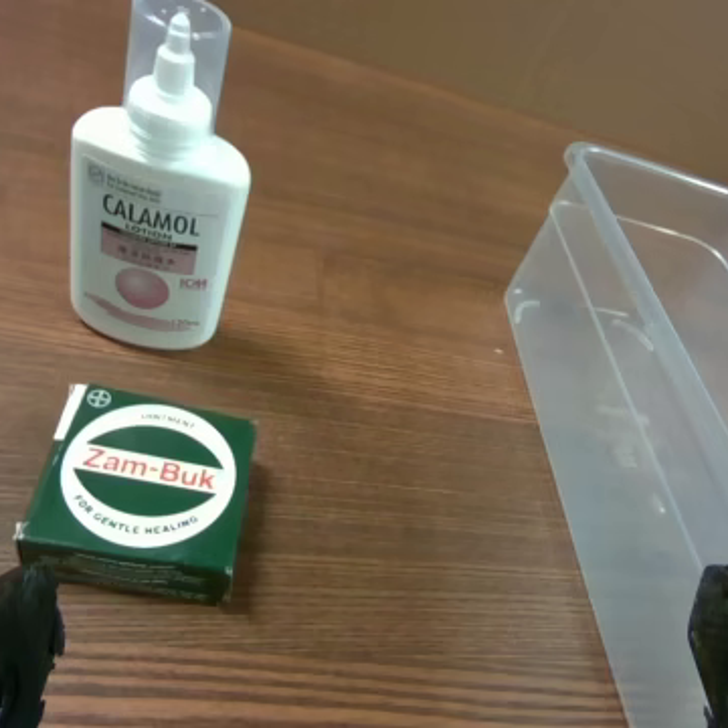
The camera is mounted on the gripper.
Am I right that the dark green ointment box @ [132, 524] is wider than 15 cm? no
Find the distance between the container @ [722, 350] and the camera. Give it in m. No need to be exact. Around 0.37 m.
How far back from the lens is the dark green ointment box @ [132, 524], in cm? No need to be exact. It's roughly 20 cm from the lens.
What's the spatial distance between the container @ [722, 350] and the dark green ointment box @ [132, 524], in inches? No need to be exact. Just about 13 in.
